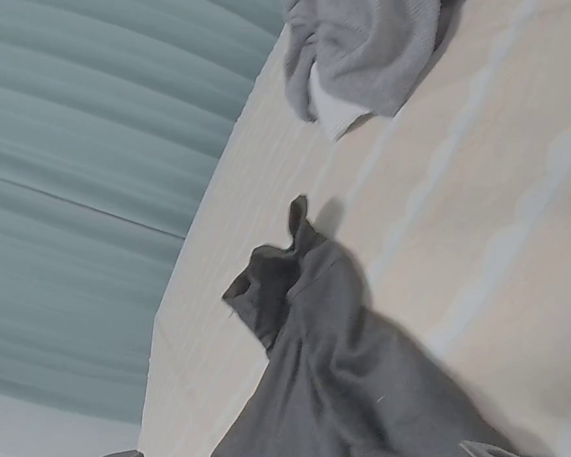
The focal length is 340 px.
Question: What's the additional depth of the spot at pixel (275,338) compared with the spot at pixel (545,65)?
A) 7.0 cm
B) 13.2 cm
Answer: B) 13.2 cm

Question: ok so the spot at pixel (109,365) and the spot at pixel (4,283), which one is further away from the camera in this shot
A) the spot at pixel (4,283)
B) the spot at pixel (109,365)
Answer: B) the spot at pixel (109,365)

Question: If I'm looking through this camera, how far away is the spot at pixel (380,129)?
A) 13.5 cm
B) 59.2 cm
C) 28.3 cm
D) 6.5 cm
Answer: C) 28.3 cm

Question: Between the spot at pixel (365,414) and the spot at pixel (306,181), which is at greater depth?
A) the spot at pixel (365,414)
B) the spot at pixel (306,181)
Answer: B) the spot at pixel (306,181)

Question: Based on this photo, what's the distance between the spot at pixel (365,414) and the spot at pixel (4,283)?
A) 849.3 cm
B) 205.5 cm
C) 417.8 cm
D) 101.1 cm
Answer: B) 205.5 cm

